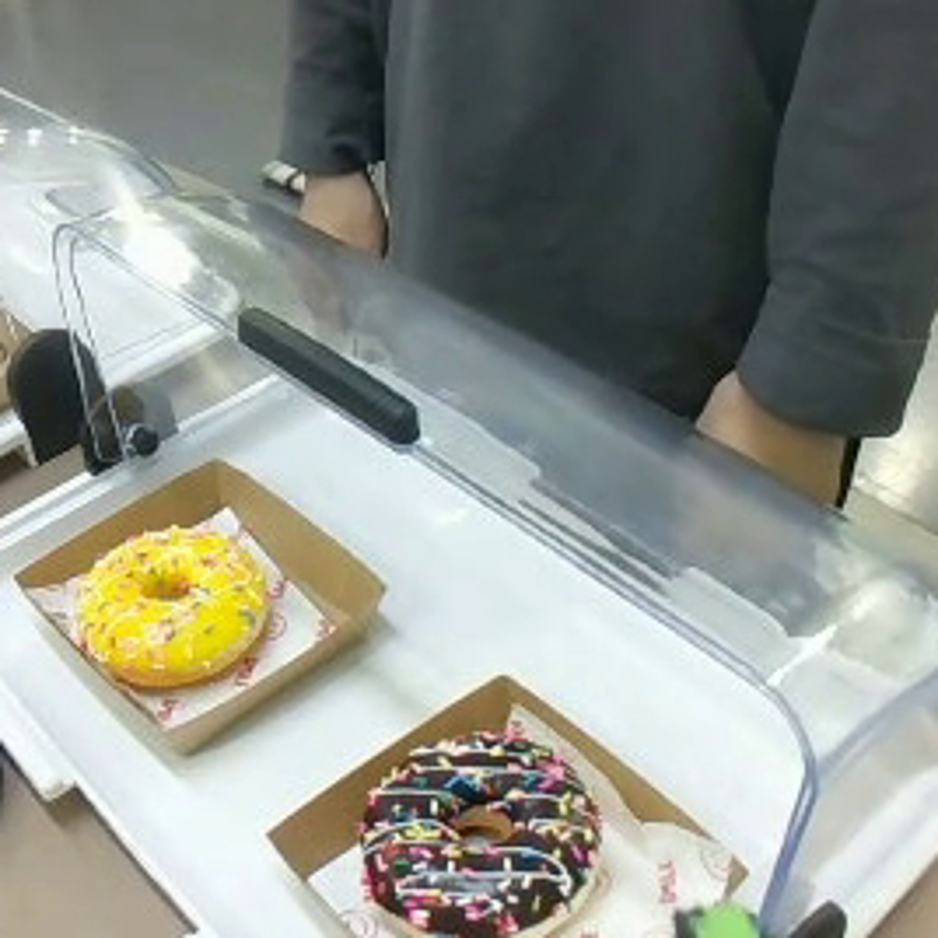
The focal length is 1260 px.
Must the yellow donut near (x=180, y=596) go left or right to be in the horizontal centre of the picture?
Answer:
right
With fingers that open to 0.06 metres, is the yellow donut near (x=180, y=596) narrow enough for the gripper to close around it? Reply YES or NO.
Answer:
NO
